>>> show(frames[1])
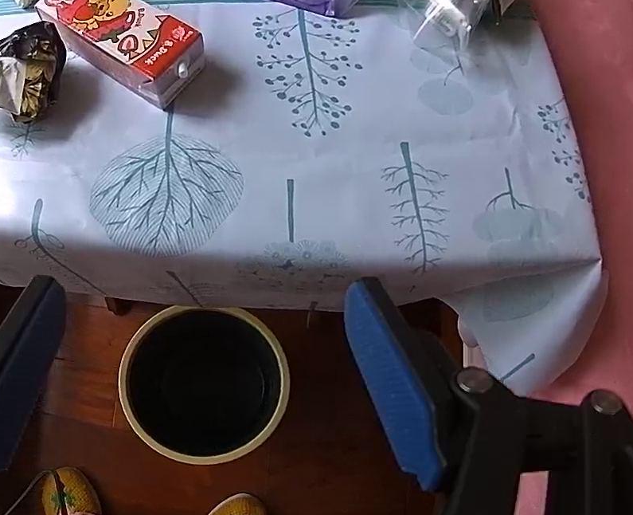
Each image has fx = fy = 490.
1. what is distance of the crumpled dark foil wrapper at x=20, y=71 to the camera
11.5 inches.
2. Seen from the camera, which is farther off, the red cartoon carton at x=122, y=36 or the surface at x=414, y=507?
The surface at x=414, y=507.
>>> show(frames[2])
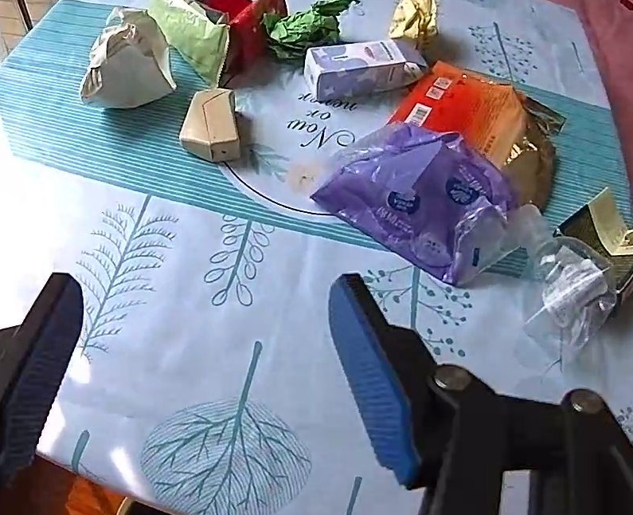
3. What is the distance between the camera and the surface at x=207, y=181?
15.0 inches.
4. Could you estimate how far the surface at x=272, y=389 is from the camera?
12.6 inches.
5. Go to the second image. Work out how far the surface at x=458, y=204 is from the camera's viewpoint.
14.2 inches.
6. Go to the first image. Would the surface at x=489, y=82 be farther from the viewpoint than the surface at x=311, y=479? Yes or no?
No.
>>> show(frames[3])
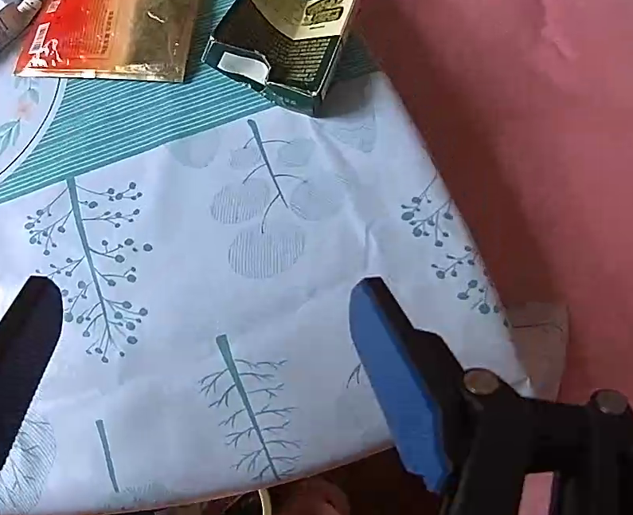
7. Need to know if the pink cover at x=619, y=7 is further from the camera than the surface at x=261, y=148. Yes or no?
Yes.
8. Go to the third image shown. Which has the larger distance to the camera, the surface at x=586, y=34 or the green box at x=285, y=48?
The surface at x=586, y=34.
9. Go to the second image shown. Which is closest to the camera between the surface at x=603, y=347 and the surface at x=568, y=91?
The surface at x=603, y=347.
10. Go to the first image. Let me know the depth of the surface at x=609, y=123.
21.4 inches.
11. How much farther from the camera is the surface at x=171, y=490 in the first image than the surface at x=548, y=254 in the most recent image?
16.2 inches.
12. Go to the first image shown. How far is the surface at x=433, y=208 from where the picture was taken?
13.2 inches.
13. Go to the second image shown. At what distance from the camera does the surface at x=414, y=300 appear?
14.2 inches.
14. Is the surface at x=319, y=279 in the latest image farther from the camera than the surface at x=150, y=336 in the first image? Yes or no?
No.
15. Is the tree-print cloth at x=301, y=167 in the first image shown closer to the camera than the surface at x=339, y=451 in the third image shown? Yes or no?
No.
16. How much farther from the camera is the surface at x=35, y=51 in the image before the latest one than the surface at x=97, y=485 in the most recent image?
7.2 inches.
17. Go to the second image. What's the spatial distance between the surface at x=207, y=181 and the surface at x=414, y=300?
7.3 inches.
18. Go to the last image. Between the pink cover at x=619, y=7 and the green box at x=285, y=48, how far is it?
22.8 inches.
